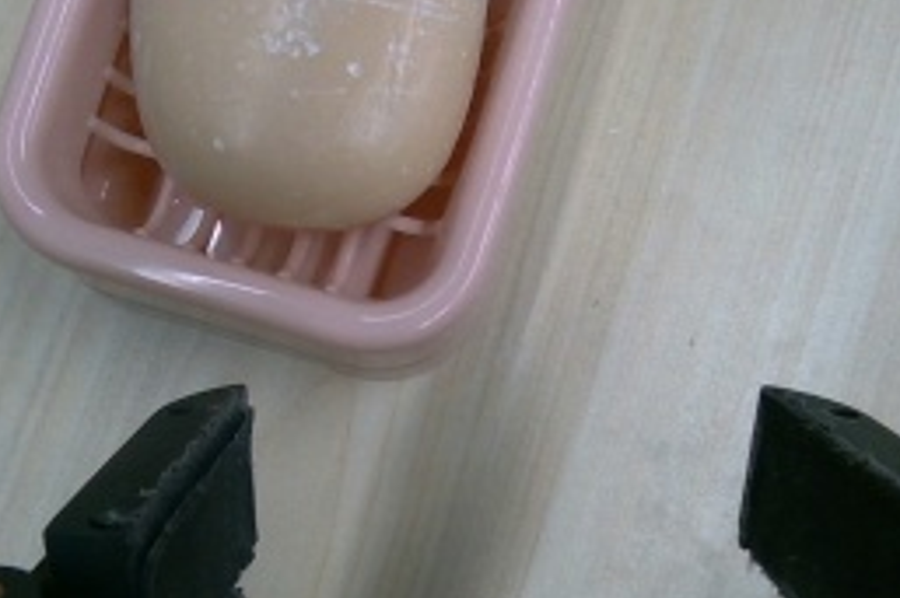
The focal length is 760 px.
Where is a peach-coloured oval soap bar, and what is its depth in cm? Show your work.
Location: (302, 64)
Edges: (138, 97), (471, 97)
Size in pixels = 471 - 138 = 333 px
Actual size: about 5.2 cm
Depth = focal length * actual size / size in pixels = 760 * 5.2 / 333 = 11.9 cm
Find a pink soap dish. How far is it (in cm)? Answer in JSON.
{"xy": [369, 316], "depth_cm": 12.3}
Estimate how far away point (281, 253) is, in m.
0.134
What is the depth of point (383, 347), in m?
0.123
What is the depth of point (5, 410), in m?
0.150
